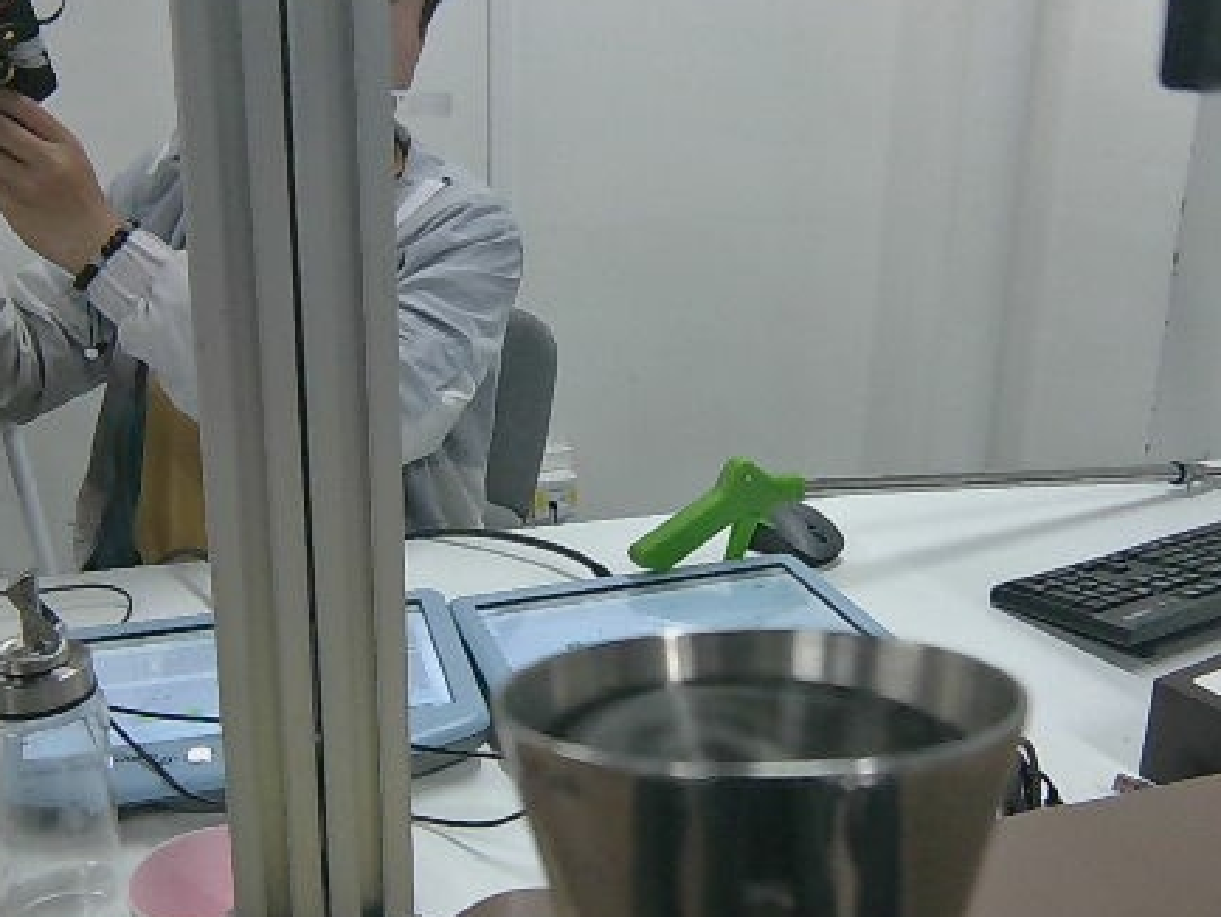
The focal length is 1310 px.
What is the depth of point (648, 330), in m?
2.603
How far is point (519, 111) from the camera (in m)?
2.383
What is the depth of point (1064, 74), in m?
2.267
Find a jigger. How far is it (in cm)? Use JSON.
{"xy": [763, 808], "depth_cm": 9.6}
